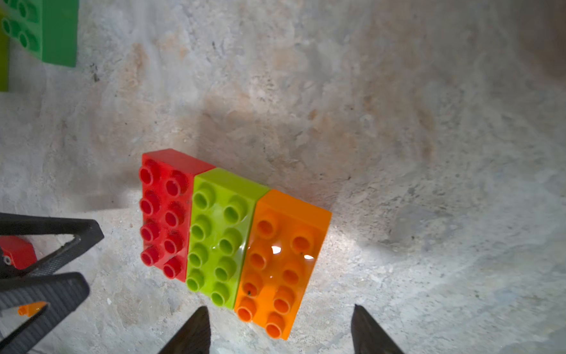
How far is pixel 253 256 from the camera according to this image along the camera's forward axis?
9.7cm

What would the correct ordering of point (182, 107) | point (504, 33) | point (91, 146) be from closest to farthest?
point (504, 33) → point (182, 107) → point (91, 146)

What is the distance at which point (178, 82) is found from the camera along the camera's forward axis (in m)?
0.14

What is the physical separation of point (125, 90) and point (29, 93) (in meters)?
0.12

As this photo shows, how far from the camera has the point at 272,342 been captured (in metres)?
0.16

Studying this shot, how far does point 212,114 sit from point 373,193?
10.3cm

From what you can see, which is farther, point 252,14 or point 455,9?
point 252,14

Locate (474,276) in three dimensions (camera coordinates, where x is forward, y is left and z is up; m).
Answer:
(0.106, -0.095, -0.046)

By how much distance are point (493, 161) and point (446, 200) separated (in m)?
0.02

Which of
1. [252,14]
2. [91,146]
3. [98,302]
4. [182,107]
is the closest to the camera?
[252,14]

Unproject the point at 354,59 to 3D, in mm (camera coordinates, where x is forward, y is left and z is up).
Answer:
(104, -33, 50)

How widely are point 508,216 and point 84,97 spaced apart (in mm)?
276

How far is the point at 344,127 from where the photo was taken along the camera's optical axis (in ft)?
0.36

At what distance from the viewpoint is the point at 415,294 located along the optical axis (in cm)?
11.8

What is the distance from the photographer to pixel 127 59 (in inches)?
5.85

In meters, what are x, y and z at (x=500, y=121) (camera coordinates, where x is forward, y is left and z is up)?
(0.091, -0.088, 0.021)

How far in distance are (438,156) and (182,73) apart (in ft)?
0.48

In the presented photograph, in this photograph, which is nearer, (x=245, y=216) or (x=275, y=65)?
(x=245, y=216)

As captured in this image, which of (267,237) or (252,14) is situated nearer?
(267,237)

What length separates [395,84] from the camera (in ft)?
0.33

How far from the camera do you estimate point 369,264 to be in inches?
4.83

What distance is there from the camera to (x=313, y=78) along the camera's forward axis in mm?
111
